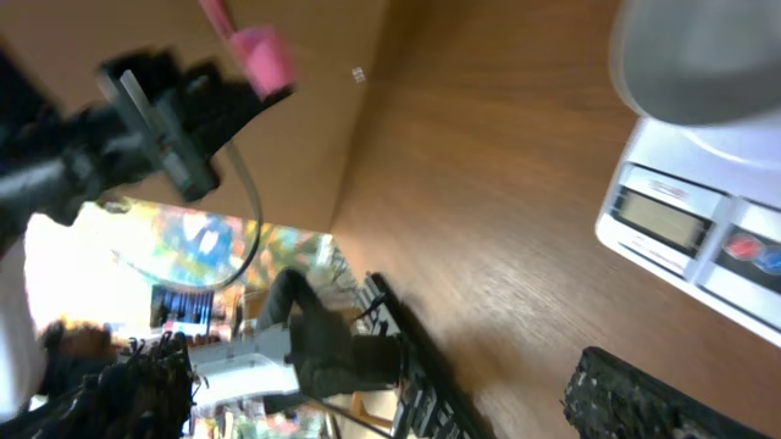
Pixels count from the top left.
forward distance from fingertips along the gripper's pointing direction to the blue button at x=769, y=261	0.103 m
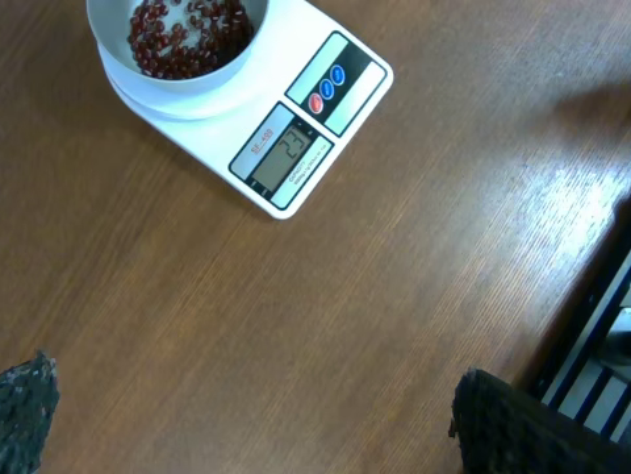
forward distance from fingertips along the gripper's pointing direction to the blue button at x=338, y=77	0.289 m
